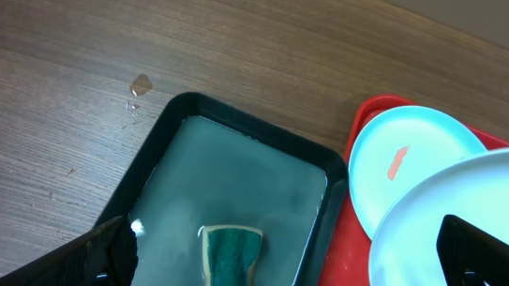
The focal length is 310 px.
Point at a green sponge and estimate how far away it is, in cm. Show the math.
Pixel: (232, 241)
Opposite edges: (202, 259), (256, 259)
Apparent size = 256 - 202 = 54 px
True size: about 4.7 cm
Depth = focal length * true size / apparent size = 310 * 4.7 / 54 = 27.0 cm
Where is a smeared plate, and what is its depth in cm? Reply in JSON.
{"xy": [412, 142], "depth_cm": 36.1}
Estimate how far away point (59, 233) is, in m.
0.266
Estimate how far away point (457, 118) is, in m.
0.392
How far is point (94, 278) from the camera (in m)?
0.079
